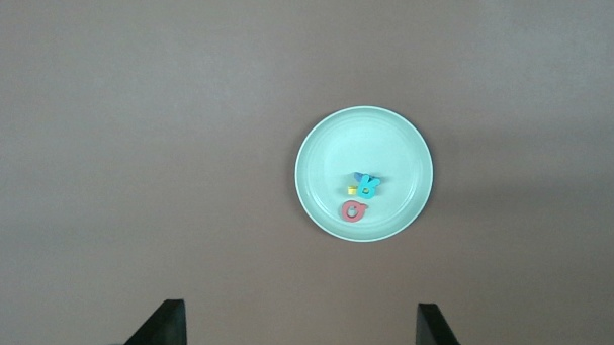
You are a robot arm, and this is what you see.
Input: Camera view: the mint green plate @ (369, 140) left or right of the gripper? Reply in plain English.
Output: Compared with the jaws, the mint green plate @ (369, 140) is off to the right.
Input: How far into the scene is the mint green plate @ (369, 140), counting from the camera? Reply in plain English.
Output: The camera sees the mint green plate @ (369, 140) at a depth of 22.9 inches.
Input: wrist view, how much up or down to line the jaws with the mint green plate @ (369, 140)? Reply in plain English.
Output: The gripper-frame vertical offset from the gripper line to the mint green plate @ (369, 140) comes out to 3.0 inches up.
